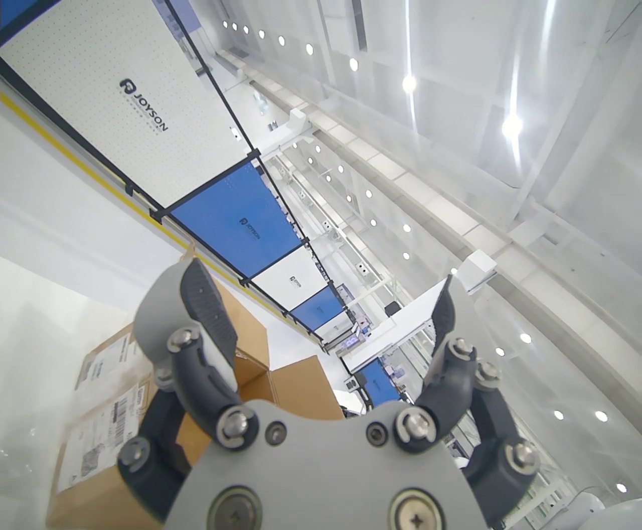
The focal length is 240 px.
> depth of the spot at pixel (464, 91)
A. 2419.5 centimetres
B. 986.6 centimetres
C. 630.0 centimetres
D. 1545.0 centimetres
C. 630.0 centimetres
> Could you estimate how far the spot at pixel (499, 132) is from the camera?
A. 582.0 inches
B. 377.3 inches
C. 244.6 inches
C. 244.6 inches
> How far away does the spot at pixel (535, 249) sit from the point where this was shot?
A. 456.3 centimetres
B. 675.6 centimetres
B. 675.6 centimetres
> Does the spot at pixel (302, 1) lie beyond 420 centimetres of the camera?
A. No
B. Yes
B. Yes
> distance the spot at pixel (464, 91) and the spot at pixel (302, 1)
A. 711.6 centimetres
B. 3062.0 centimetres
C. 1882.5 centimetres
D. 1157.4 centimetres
A. 711.6 centimetres
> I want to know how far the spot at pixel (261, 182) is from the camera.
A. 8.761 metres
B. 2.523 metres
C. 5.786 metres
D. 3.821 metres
B. 2.523 metres
